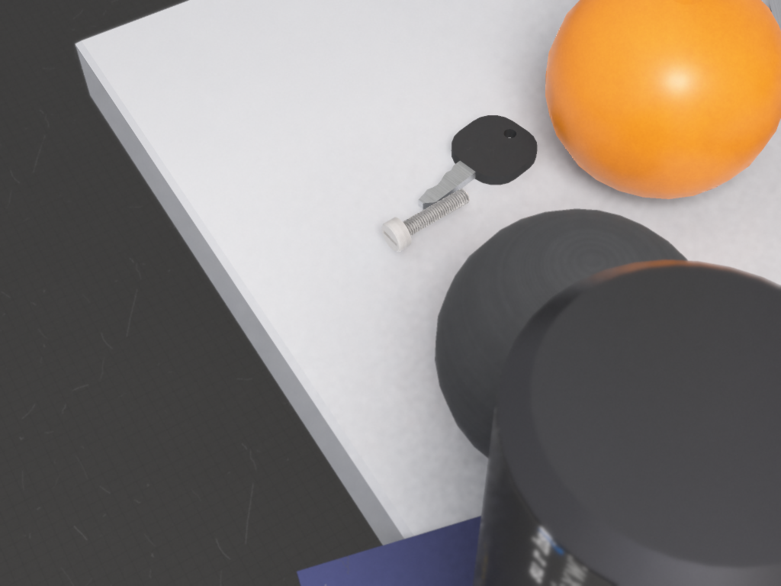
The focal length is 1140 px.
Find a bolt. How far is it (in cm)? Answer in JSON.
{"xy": [405, 229], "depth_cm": 33.0}
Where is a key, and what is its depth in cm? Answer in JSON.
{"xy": [485, 156], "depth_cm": 35.4}
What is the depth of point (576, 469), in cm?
14.0
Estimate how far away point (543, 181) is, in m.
0.353
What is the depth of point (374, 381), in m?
0.309
